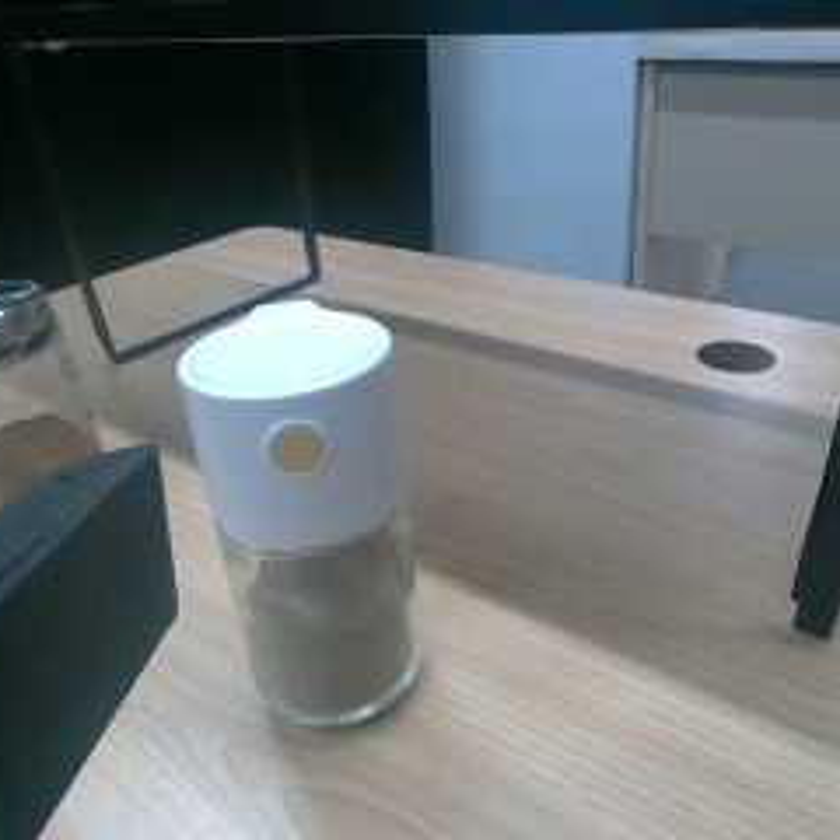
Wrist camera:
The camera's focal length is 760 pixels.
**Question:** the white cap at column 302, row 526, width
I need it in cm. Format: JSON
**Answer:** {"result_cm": 7.4}

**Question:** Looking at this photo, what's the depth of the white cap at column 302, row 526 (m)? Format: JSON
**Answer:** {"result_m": 0.275}

